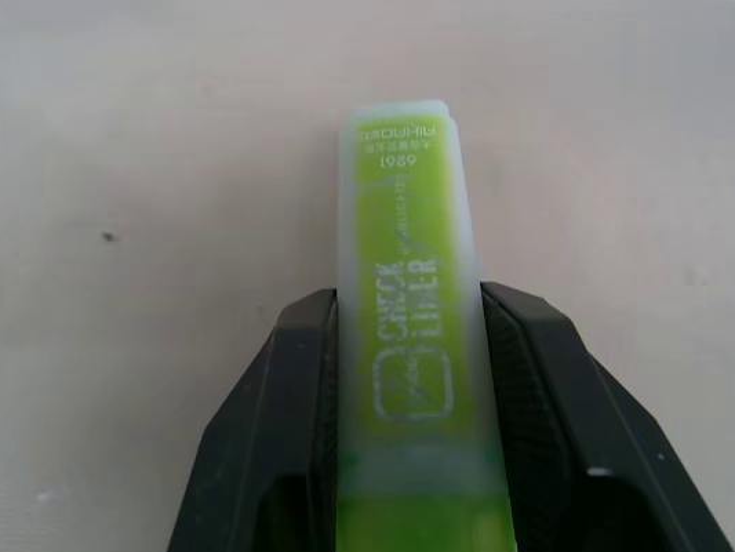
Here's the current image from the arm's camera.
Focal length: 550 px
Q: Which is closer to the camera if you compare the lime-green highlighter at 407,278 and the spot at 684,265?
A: Should be the lime-green highlighter at 407,278.
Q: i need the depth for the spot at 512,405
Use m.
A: 0.073 m.
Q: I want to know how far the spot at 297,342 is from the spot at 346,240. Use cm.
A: Somewhere around 2.8 cm.
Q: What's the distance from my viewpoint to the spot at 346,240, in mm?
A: 95 mm or so.
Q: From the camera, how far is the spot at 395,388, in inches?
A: I'd say 3.1 in.
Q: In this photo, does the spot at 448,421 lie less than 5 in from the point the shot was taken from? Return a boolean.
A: True
